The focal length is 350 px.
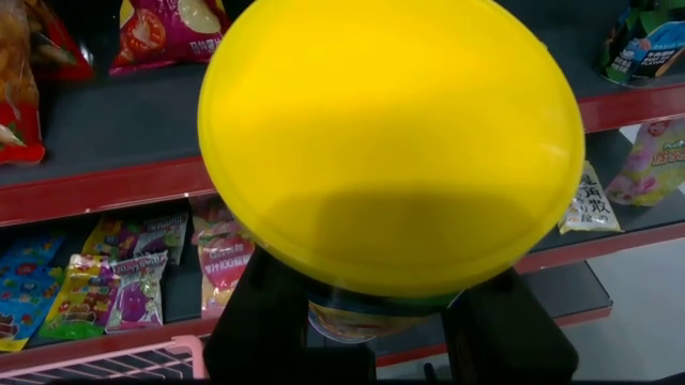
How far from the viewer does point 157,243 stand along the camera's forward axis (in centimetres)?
73.5

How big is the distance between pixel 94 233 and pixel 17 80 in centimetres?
49.2

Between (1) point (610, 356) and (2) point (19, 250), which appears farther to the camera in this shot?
(1) point (610, 356)

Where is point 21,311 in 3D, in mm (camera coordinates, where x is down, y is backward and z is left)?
(223, -680, 633)

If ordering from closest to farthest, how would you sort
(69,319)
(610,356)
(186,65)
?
(186,65)
(69,319)
(610,356)

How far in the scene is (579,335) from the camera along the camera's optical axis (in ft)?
3.58

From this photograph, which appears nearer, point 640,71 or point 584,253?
point 640,71

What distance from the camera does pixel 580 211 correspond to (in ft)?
2.46

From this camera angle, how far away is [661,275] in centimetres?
121.2

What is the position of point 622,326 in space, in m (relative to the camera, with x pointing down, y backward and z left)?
(0.409, -1.108, -0.882)

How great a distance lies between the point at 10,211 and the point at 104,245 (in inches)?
17.87

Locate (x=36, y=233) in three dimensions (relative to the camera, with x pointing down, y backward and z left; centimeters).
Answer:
(7.8, -75.8, 67.5)

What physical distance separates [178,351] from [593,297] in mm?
1173

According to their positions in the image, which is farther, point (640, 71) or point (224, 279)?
point (224, 279)

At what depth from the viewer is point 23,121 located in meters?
0.34

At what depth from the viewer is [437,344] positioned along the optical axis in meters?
0.99

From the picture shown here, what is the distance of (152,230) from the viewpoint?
2.492 ft

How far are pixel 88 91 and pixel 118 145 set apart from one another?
127 mm

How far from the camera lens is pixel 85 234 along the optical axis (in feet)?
2.52

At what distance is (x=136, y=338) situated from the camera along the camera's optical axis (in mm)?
639

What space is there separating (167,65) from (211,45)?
0.07m

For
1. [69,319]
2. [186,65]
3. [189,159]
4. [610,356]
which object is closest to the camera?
[189,159]

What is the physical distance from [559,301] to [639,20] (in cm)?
95.2
